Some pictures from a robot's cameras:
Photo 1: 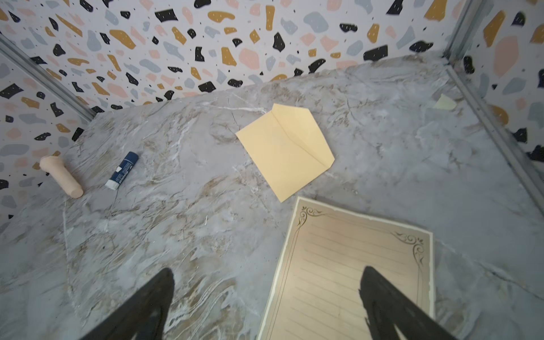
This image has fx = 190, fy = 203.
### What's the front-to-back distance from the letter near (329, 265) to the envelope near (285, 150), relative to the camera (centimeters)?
Around 13.2 centimetres.

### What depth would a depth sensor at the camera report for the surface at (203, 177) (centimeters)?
Around 42.6 centimetres.

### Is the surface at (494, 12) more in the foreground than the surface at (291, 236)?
No.

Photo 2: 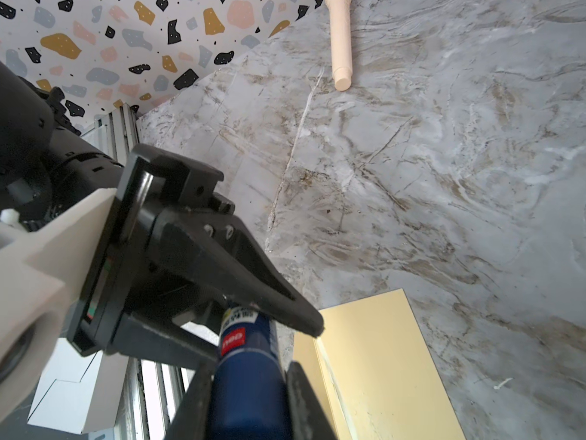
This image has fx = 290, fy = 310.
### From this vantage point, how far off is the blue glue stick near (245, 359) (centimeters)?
Around 9.1 centimetres.

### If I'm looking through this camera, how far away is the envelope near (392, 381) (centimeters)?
Around 31.4 centimetres.

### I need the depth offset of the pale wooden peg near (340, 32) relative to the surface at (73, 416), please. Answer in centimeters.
Around 19.5 centimetres.

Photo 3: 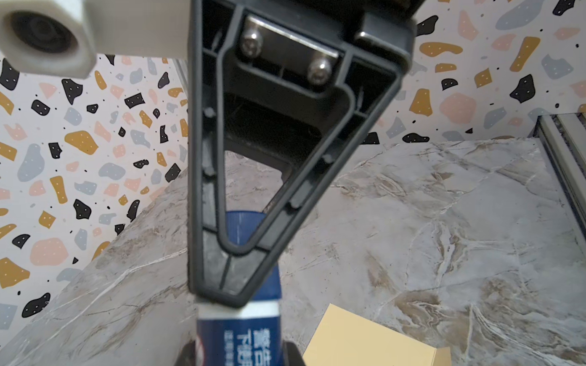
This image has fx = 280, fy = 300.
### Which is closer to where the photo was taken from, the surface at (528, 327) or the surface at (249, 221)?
The surface at (249, 221).

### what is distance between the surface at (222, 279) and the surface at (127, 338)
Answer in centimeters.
Around 38.8 centimetres.

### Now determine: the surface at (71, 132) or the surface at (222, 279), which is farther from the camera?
The surface at (71, 132).

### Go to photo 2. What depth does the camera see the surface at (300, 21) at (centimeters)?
Around 58.0 centimetres.

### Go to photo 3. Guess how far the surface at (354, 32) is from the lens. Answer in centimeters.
Around 9.0 centimetres.

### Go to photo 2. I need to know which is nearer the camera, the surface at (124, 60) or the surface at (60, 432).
The surface at (60, 432).

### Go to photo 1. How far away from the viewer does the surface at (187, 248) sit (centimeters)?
Around 34.5 centimetres.

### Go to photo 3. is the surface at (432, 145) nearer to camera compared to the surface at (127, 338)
No.

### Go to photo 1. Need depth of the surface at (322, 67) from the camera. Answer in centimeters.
Around 53.7 centimetres.

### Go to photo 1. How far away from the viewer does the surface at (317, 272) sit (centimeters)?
Around 27.2 centimetres.

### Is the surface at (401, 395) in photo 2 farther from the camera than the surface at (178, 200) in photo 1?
No.

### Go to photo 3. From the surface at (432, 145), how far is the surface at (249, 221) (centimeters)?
Around 57.2 centimetres.

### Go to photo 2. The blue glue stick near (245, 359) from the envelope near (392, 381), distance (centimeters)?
Around 27.3 centimetres.

